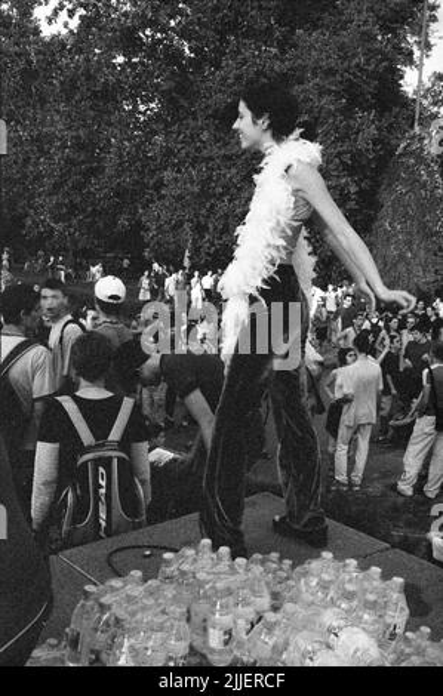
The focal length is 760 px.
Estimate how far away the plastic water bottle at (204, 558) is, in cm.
315.8
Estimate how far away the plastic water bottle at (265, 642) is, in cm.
254.3
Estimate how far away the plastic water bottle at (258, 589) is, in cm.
289.1
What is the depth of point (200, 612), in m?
2.645
